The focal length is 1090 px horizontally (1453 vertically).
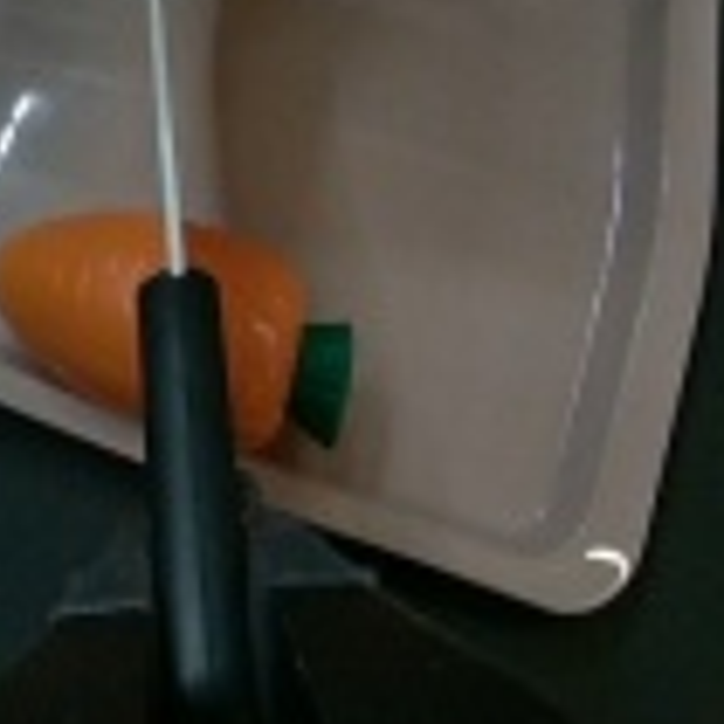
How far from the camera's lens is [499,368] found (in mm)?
258

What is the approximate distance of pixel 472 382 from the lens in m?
0.257

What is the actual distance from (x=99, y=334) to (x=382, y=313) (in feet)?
0.227

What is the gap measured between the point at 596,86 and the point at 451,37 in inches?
1.43

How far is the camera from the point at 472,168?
27.1 cm

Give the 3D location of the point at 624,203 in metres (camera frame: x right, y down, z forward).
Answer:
(0.061, -0.028, 0.272)

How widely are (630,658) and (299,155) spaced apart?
11.5cm

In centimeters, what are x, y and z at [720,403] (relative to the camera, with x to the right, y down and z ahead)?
(8.0, 0.7, 26.3)

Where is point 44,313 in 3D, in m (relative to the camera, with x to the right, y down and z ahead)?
(-0.068, -0.008, 0.225)

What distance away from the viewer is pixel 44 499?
0.237 metres

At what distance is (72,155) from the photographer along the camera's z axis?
26.0cm

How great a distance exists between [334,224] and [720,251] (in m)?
0.091

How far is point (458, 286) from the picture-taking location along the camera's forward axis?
10.35 inches

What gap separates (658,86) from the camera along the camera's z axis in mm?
275

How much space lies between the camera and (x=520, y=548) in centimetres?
24.2

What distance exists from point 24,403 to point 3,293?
2.0 centimetres

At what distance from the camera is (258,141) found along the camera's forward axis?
0.875 ft

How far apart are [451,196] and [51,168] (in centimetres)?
9.7
